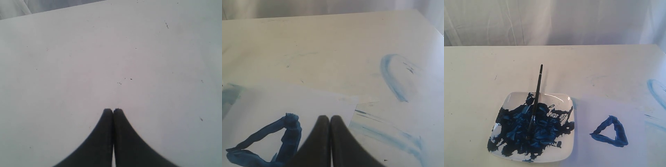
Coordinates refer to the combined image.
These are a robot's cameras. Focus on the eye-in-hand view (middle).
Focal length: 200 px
the blue triangle seen at (265, 145) depth estimate (cm)	29.3
far object the surface at (393, 7) vs the surface at (251, 32)	surface at (393, 7)
the blue triangle seen at (265, 145) distance from the surface at (393, 7) (cm)	65.3
the surface at (319, 9) camera depth (cm)	76.1
the surface at (378, 160) camera depth (cm)	26.8
the surface at (355, 34) distance from lens (cm)	56.1
depth of the surface at (338, 8) (cm)	75.3
the surface at (280, 148) camera distance (cm)	28.7
